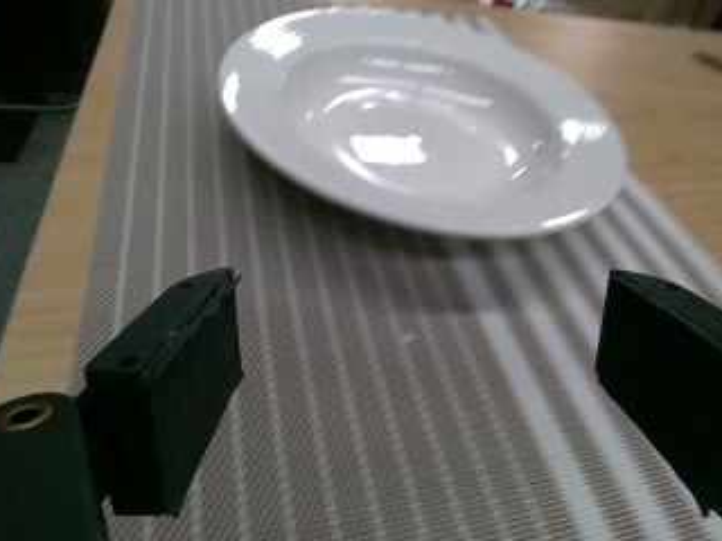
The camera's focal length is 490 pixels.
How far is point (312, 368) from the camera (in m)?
0.176
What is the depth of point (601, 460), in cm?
17.2
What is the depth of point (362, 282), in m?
0.207
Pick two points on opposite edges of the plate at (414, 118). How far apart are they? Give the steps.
Physical size: about 19.9 cm
Opposite edges: (219, 67), (621, 178)
Size in the image = sqrt((621 - 219)^2 + (178 - 67)^2) = 417 px
